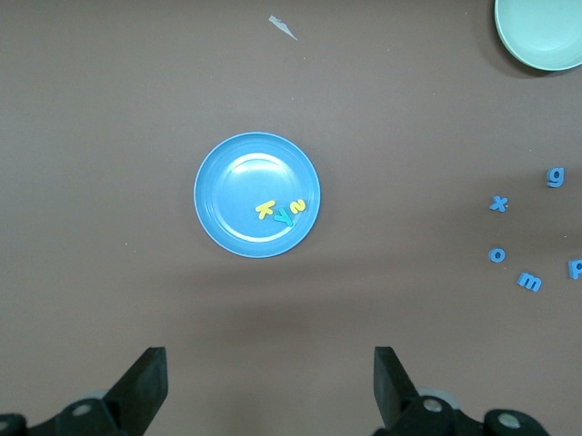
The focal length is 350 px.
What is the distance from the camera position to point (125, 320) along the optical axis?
0.59m

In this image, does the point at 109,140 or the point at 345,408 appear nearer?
the point at 109,140

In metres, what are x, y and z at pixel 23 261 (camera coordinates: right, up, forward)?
(-0.445, -0.064, 0.574)

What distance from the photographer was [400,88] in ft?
1.87

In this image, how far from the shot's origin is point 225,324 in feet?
1.96

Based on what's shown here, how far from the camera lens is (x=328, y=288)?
599 mm

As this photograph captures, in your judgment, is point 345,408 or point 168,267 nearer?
point 168,267

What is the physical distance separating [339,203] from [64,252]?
46.1 cm

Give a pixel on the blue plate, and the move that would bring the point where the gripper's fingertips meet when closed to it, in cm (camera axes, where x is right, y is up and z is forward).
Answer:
(257,194), offset (-4.8, 10.6, 40.8)

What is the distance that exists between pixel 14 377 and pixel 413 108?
806 mm

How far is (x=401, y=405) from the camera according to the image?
114 millimetres

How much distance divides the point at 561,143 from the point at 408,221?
29.1 centimetres

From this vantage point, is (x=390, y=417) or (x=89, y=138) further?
(x=89, y=138)

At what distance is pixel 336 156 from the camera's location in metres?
0.58

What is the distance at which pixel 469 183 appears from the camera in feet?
1.94

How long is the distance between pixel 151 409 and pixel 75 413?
3.9 cm

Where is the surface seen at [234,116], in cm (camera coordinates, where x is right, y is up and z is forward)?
(-9.6, 16.9, 56.4)

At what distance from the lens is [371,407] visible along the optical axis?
62.6 cm
